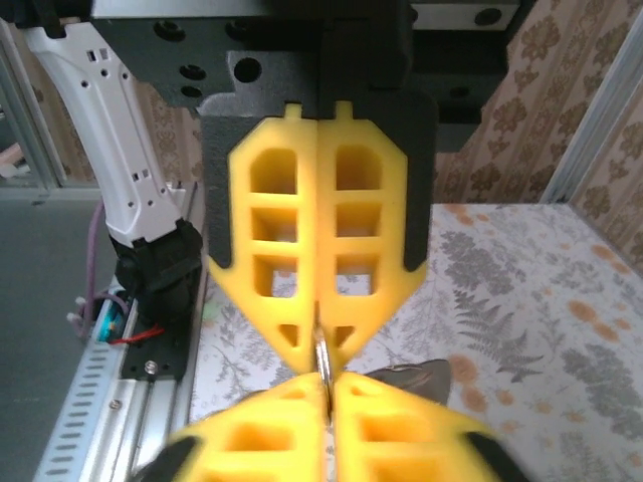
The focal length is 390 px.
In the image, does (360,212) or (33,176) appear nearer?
(360,212)

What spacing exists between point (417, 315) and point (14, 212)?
66.6 centimetres

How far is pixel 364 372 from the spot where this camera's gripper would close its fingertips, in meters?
0.401

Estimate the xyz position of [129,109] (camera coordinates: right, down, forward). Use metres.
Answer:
(-0.175, -0.117, 0.348)

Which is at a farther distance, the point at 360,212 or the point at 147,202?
the point at 147,202

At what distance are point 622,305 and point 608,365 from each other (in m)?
0.136

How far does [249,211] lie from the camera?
0.293ft

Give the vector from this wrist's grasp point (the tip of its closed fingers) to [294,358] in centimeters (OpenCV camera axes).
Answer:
(-0.8, -0.7, 0.1)

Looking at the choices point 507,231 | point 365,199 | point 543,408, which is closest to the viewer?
point 365,199

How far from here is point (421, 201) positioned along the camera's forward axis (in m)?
0.089

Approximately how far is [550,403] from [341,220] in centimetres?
49.2

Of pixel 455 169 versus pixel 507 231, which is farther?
pixel 455 169

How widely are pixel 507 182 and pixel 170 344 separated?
741mm

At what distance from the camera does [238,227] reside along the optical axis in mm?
90

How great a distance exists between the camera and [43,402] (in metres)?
0.412

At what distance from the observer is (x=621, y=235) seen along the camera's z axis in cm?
73.7

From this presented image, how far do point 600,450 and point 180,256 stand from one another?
503mm

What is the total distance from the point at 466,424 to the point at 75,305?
567 millimetres

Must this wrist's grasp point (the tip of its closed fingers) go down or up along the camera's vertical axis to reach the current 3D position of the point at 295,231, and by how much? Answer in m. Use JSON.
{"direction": "up", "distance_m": 0.038}

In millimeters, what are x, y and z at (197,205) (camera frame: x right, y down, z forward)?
(-224, -63, 693)

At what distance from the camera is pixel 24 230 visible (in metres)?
0.609

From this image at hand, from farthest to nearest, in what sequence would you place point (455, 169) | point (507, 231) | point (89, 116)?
point (455, 169)
point (507, 231)
point (89, 116)

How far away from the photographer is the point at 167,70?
10.1 centimetres

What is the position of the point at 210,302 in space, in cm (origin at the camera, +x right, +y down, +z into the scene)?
(-15.5, 8.4, 53.2)

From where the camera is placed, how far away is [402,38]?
3.33 inches

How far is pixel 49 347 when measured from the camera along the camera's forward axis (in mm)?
460

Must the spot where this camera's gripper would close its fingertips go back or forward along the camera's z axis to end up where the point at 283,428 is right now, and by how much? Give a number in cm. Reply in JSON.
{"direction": "back", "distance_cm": 2.2}
